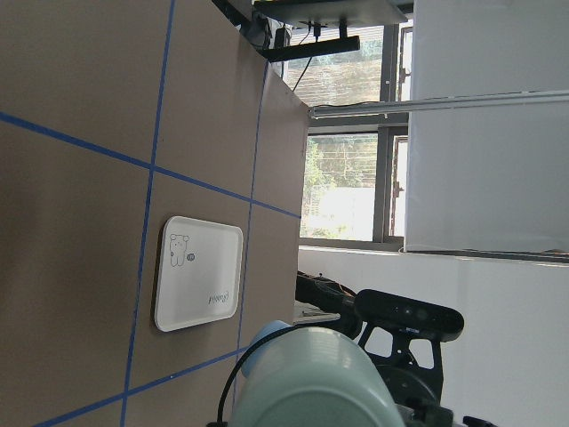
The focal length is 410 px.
Q: I need the actual distance from the surface at x=499, y=200 to the surface at x=516, y=218, not the on-screen one.
A: Straight line: 13.2 cm.
Q: Camera-to-surface at x=324, y=406 range?
A: The camera is 15.5 cm from the surface at x=324, y=406.
Q: Which of these two is further from the camera: the surface at x=499, y=200, the surface at x=188, y=270?
A: The more distant is the surface at x=499, y=200.
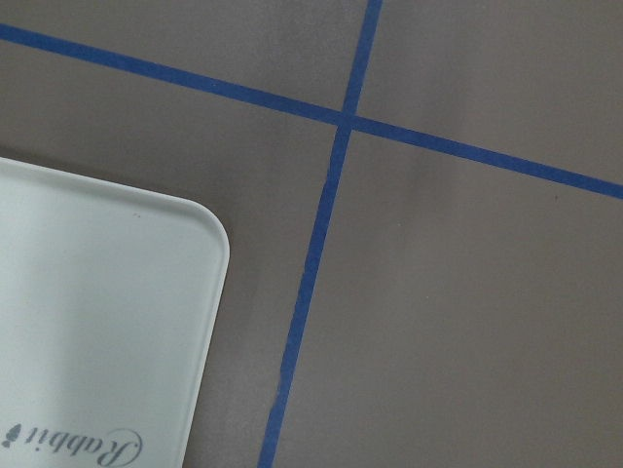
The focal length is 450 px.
Q: I need the actual distance from the surface at x=282, y=252 to the surface at x=327, y=36, not the on-screen one.
A: Straight line: 15.2 cm.
Q: Camera-to-surface at x=9, y=257 range?
A: The camera is 29.1 cm from the surface at x=9, y=257.
